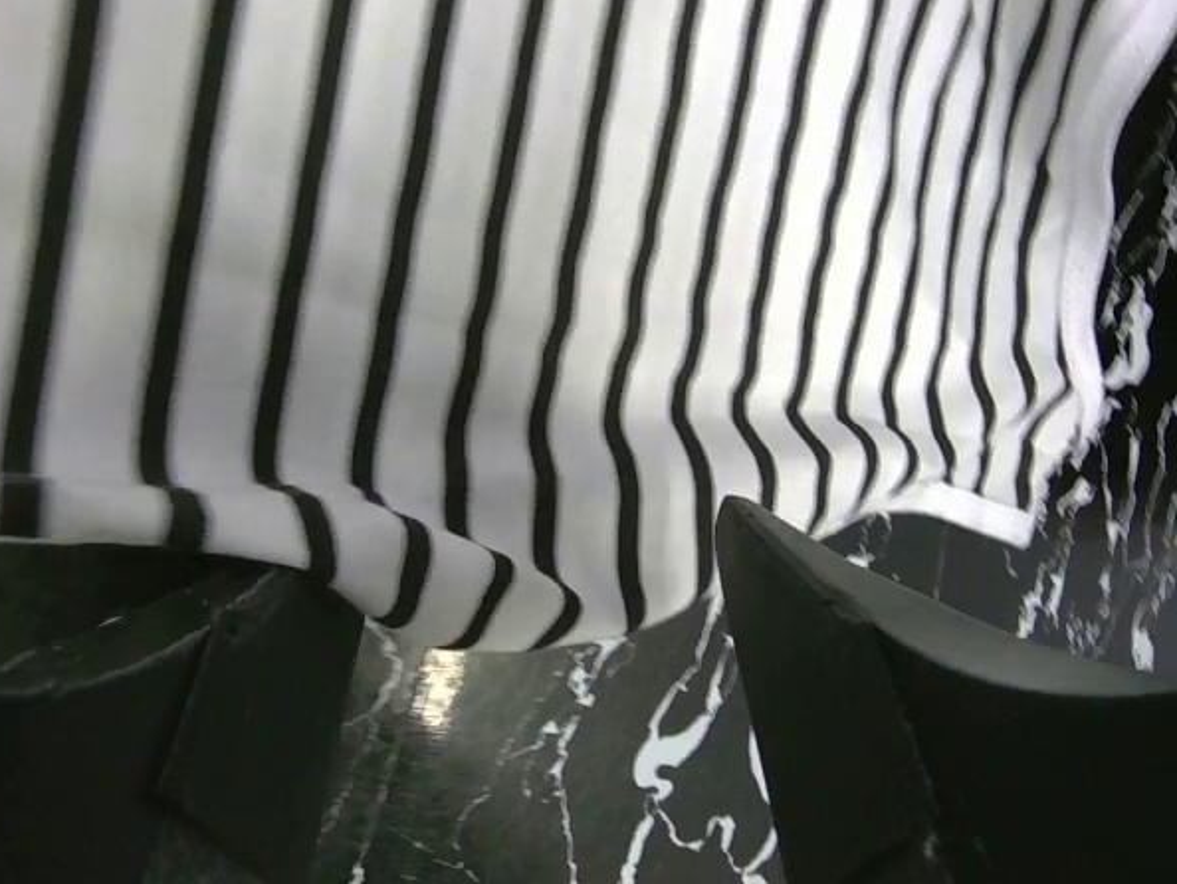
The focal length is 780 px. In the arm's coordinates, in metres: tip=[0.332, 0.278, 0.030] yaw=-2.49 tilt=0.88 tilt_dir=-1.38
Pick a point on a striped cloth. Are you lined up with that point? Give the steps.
Striped cloth: pixel (409, 268)
Spot straight below the gripper: (506, 502)
Error right in the image ≈ -0.019 m
Error up in the image ≈ 0.048 m
Image right, in the arm's axes = (cos(yaw), sin(yaw)) = (cos(-2.49), sin(-2.49)) = (-0.795, -0.606)
Image up, in the arm's axes = (-sin(yaw), cos(yaw)) = (0.606, -0.795)
Move = error right · image right + error up · image up = -0.019 · (-0.795, -0.606) + 0.048 · (0.606, -0.795) = (0.044, -0.027) m
Goal = tip + move = (0.332, 0.278) + (0.044, -0.027) = (0.376, 0.251) m
Length of the move = √(0.044² + (-0.027)²) = 0.052 m
Lined up (within 0.02 m)? 0.052 ≥ 0.02, so no
